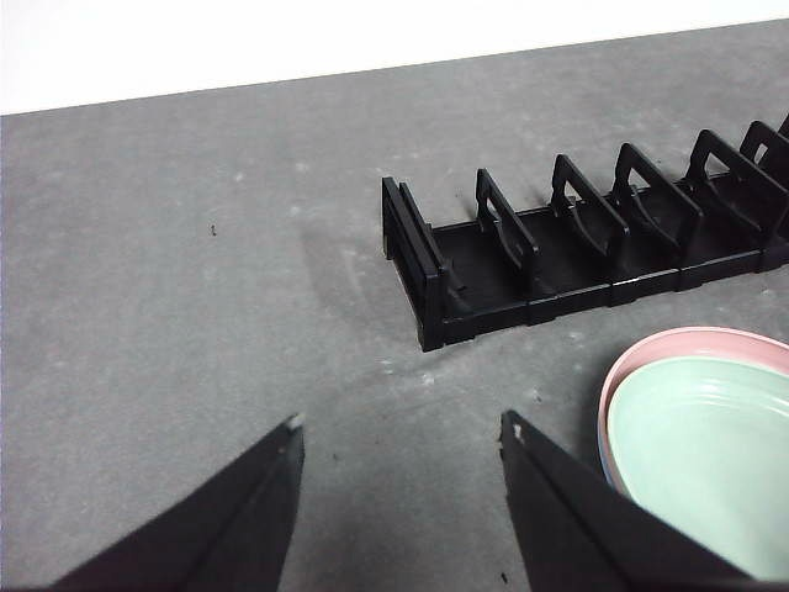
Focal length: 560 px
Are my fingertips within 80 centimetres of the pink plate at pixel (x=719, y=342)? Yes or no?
yes
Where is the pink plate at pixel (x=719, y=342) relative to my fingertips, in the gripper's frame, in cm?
Using the gripper's own axes, the move from the fingertips to the pink plate at pixel (x=719, y=342) is 22.1 centimetres to the right, 9.8 centimetres down and 25.5 centimetres forward.
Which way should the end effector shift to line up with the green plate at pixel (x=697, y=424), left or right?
It's right for the green plate at pixel (x=697, y=424).
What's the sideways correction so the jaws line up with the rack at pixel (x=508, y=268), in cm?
For the rack at pixel (x=508, y=268): 8.6 centimetres to the right.
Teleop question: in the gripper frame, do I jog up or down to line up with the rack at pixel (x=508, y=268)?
To aim directly at the rack at pixel (x=508, y=268), the end effector must shift, in its own frame, down.
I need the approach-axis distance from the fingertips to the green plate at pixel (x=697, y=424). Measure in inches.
Approx. 8.4 inches.
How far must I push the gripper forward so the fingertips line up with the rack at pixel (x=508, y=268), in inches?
Approximately 13.4 inches.
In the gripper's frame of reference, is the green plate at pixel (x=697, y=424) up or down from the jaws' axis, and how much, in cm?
The up/down move of the end effector in its own frame that lines it up with the green plate at pixel (x=697, y=424) is 13.9 centimetres down.
